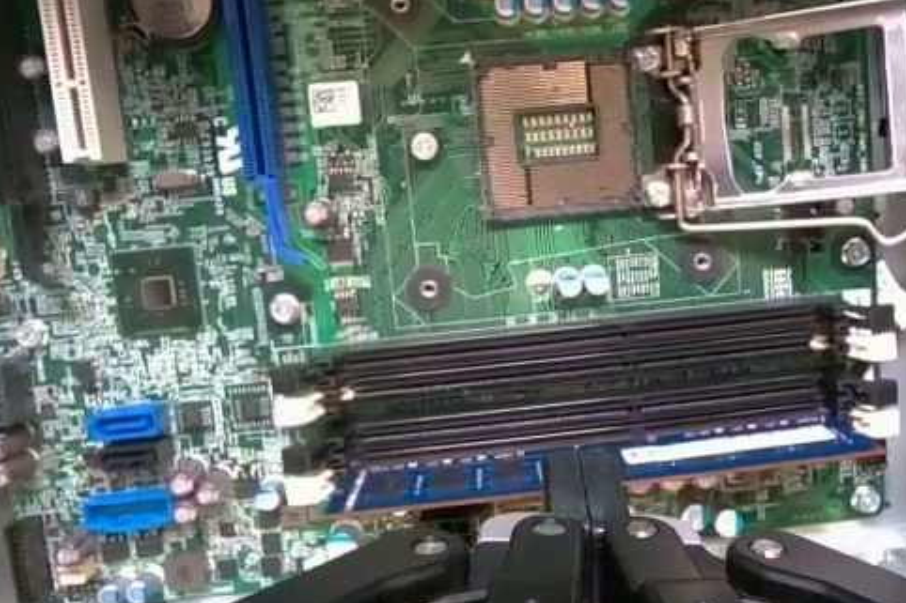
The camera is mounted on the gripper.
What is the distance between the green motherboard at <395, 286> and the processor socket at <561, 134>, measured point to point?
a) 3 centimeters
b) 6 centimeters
b

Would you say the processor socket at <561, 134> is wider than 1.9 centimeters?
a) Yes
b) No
a

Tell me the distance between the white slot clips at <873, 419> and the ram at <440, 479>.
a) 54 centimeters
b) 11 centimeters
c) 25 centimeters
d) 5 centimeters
b

